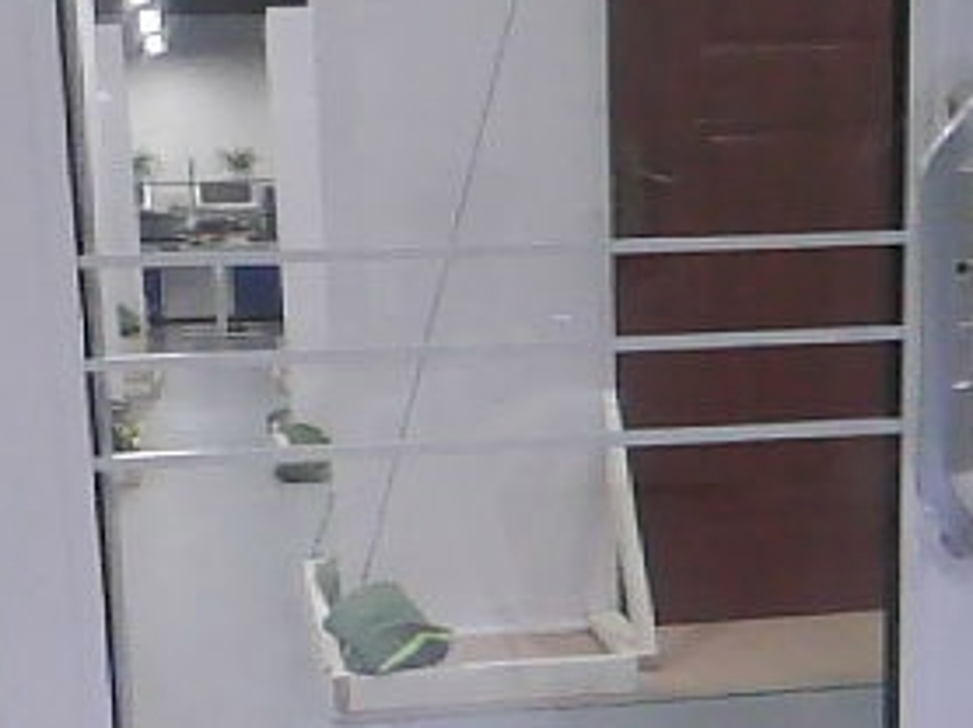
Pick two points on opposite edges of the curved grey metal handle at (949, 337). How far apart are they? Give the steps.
Actual size ~ 33.9 cm
Opposite edges: (948, 554), (952, 106)
Apparent size = sqrt((952 - 948)**2 + (554 - 106)**2) = 448 px
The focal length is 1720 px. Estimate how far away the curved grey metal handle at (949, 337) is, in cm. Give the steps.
Depth = focal length * actual size / apparent size = 1720 * 33.9 / 448 = 130.2 cm
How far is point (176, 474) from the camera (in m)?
1.229
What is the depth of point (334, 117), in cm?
119.5
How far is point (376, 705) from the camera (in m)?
1.263
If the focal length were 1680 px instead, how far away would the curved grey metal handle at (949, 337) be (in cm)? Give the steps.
Depth = focal length * actual size / apparent size = 1680 * 33.9 / 448 = 127.1 cm
